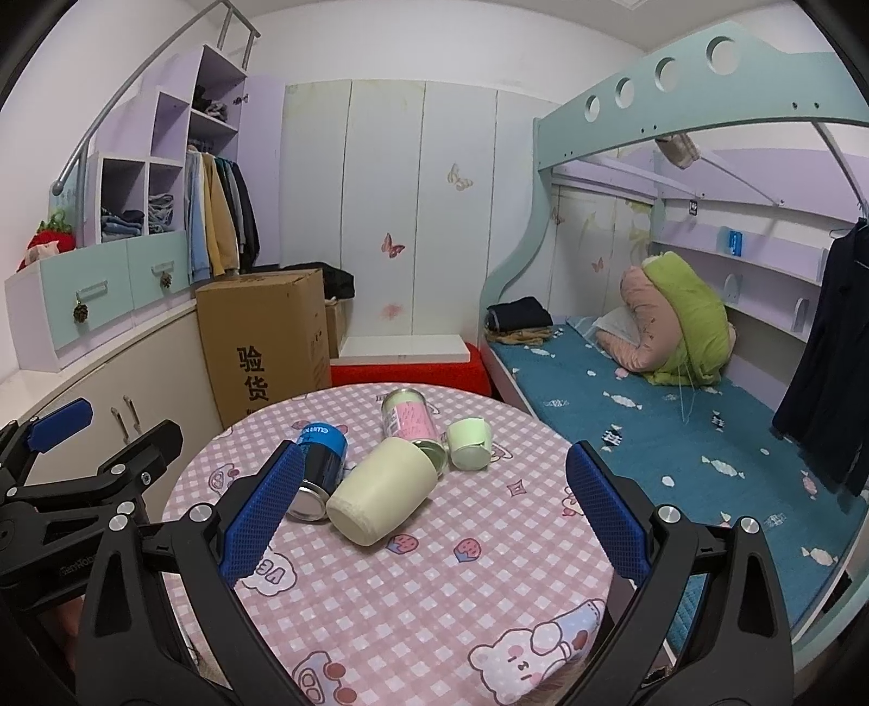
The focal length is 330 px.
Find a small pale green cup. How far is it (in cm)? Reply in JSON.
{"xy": [468, 441], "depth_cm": 40.1}
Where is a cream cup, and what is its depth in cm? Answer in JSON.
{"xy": [383, 489], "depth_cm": 30.0}
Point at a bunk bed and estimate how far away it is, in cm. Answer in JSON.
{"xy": [679, 413], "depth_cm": 103.4}
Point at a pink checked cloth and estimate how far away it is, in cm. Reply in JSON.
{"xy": [435, 587], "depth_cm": 25.6}
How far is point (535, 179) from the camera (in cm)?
164.5
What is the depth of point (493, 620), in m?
0.219
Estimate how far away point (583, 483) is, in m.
0.097
